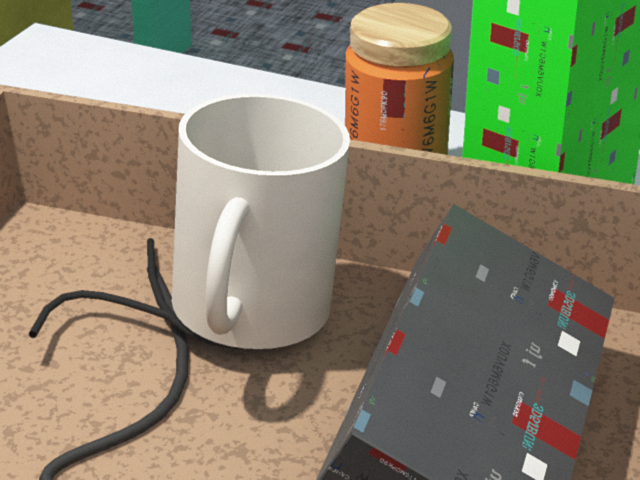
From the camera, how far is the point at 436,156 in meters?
0.74

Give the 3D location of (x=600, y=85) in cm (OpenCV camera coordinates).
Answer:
(14.5, -8.0, 74.5)

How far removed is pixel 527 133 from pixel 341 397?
0.17 m

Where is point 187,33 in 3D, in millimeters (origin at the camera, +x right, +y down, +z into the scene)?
(-283, -441, 3068)

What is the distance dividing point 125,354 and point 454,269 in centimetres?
17.6

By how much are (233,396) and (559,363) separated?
15.9 cm

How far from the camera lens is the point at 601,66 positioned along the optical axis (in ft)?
2.42

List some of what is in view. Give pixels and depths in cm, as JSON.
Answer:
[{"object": "mug", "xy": [257, 219], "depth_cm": 66.0}]

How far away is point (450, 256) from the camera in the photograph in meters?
0.67

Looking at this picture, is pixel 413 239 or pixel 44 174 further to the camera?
pixel 44 174

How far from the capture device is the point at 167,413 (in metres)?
0.68

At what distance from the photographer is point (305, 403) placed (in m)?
0.69

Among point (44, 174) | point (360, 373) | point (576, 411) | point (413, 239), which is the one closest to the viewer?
point (576, 411)

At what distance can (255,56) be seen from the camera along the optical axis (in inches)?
120.72

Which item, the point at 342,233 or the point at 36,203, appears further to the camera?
the point at 36,203

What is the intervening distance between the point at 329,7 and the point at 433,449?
2780 mm

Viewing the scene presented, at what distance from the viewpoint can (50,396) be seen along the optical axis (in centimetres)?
69.3

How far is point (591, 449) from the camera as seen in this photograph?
66.3 centimetres
